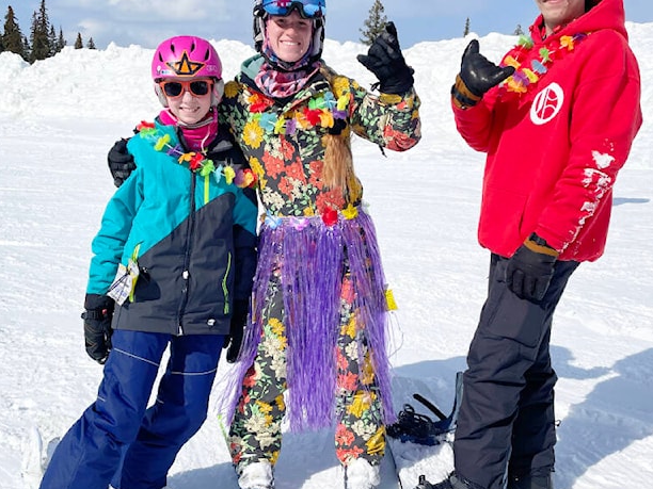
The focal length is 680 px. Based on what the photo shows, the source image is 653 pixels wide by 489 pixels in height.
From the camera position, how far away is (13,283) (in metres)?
4.47

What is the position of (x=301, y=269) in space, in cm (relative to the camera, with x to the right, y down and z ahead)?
(-8, 8, 229)

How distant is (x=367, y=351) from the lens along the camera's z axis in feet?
7.86

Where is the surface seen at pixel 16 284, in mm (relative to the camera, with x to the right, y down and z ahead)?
(-2039, 267, 4452)

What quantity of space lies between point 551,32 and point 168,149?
4.01ft

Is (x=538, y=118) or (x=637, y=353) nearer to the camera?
(x=538, y=118)

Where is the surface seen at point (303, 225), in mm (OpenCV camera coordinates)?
(-77, -64, 2289)

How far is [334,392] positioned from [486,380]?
54 centimetres

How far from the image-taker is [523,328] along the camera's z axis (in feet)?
6.92

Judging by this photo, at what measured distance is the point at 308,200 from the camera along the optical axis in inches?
90.1

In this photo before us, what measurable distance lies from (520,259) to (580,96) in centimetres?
48

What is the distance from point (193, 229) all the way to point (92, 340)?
459 mm

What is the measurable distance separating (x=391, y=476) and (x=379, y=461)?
0.25m

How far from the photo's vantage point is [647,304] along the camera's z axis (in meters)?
4.66

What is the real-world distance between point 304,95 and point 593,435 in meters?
1.97

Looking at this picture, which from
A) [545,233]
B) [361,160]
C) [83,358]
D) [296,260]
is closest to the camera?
[545,233]

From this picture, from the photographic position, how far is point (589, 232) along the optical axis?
2.12 metres

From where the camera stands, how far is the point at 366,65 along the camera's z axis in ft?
6.72

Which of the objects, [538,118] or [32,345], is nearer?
[538,118]

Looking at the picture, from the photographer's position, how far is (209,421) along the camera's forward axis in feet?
9.65

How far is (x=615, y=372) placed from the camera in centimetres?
364

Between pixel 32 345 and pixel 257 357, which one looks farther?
pixel 32 345

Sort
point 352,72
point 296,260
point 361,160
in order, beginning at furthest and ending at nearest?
point 352,72, point 361,160, point 296,260
